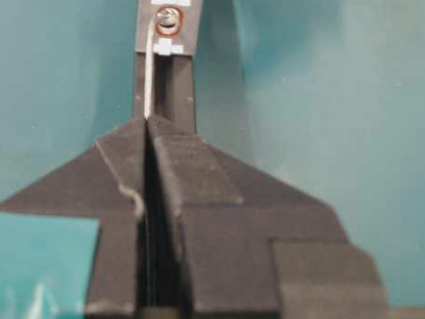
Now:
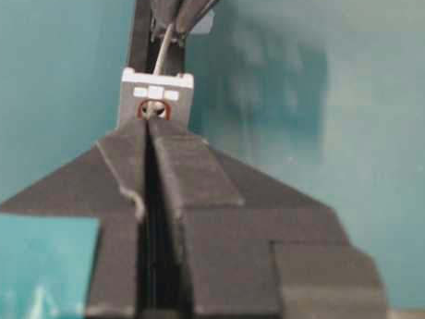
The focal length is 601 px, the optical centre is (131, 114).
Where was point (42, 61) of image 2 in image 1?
[57, 7]
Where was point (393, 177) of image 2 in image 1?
[373, 94]
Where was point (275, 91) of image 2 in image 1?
[266, 28]
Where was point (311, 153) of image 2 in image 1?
[301, 77]
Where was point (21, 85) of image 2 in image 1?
[40, 27]
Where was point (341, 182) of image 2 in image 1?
[328, 99]
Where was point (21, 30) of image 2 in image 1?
out of view
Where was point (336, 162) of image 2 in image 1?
[323, 84]
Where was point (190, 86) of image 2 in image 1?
out of view
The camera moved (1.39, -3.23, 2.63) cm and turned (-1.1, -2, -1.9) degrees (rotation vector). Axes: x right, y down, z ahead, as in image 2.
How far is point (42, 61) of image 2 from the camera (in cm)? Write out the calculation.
Same point in image 1: (57, 7)
Lens distortion: small
Corrected for the turn = (57, 7) rotated by (1.1, 2, 1.9) degrees = (82, -7)
Shift in y = -7 - 61 = -68 px
Pixels from centre = -7 - 114 = -121 px
Depth = (focal length · move down - pixels from centre · move ahead) / shift = (601 · (-3.23) - (-121) · 2.63) / (-68) = (-1941.23 - (-318.23)) / (-68) = -1623 / (-68) = 23.9 cm
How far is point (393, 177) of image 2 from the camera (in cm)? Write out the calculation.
Same point in image 1: (373, 94)
Lens distortion: small
Corrected for the turn = (373, 94) rotated by (1.1, 2, 1.9) degrees = (399, 91)
Shift in y = 91 - 177 = -86 px
Pixels from centre = 91 - 114 = -23 px
Depth = (focal length · move down - pixels from centre · move ahead) / shift = (601 · (-3.23) - (-23) · 2.63) / (-86) = (-1941.23 - (-60.49)) / (-86) = -1880.74 / (-86) = 21.9 cm
